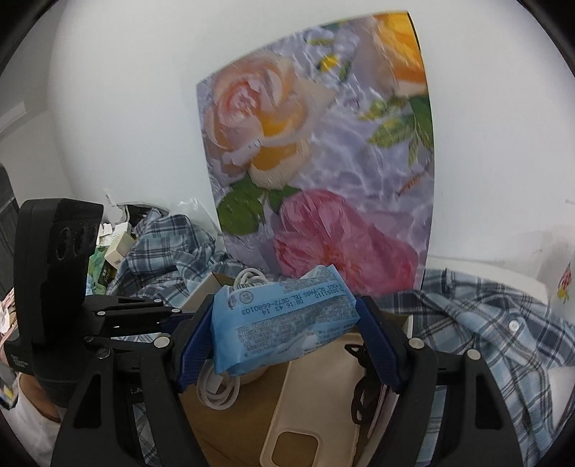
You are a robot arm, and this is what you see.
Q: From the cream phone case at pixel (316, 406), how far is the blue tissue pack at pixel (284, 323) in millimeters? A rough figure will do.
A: approx. 122 mm
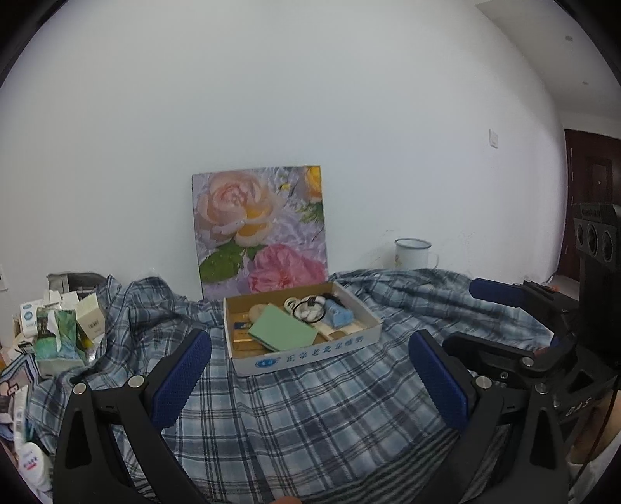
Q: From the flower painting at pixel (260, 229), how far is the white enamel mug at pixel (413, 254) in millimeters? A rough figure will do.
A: approx. 389 mm
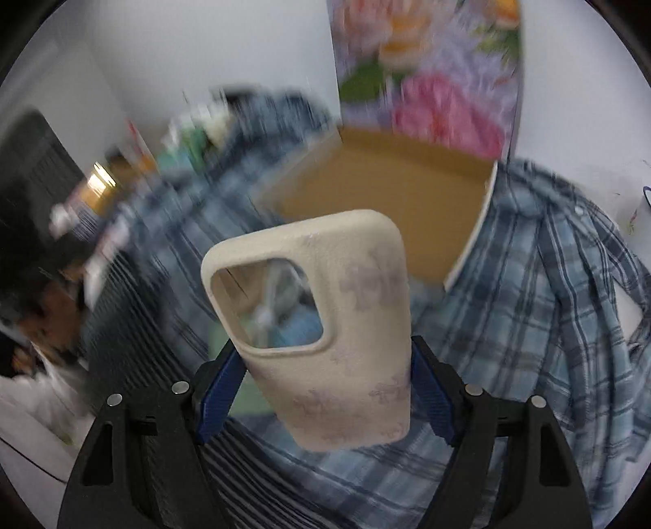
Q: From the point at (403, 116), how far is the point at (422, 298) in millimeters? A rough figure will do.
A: approx. 268 mm
